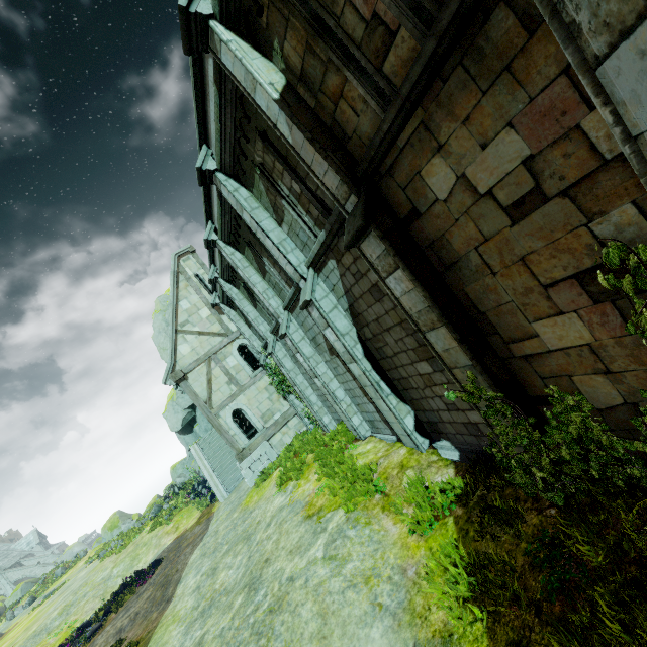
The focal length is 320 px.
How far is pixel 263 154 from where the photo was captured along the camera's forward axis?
726cm

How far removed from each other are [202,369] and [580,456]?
17287 millimetres

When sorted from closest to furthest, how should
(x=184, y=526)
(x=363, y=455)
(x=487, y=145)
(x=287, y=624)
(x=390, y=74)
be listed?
(x=487, y=145) < (x=390, y=74) < (x=287, y=624) < (x=363, y=455) < (x=184, y=526)

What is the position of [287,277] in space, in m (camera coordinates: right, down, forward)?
(-1.15, -1.48, 10.39)

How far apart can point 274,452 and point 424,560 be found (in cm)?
1350

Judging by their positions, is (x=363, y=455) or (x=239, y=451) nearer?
(x=363, y=455)

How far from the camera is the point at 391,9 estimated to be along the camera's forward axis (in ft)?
12.1

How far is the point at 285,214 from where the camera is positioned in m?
8.12

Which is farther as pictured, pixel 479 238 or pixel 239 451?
pixel 239 451

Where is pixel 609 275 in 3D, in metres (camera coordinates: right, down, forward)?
(2.97, -0.50, 3.37)

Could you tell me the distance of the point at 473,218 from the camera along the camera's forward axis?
14.1ft

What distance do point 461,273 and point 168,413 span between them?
33.7 meters

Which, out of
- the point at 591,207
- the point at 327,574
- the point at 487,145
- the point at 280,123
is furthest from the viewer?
the point at 327,574

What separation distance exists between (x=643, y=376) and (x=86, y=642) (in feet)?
77.4

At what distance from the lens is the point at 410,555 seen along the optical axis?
232 inches

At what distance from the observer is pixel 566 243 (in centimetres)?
358

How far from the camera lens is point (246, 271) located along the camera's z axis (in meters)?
12.1

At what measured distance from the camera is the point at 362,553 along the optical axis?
6582 mm

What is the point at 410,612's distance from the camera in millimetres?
4969

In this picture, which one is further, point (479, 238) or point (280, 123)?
point (280, 123)

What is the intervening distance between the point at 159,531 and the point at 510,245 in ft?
95.7

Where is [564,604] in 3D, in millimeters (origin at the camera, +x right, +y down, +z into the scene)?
(2568, 2988, 3445)

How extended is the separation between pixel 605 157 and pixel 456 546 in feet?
18.8
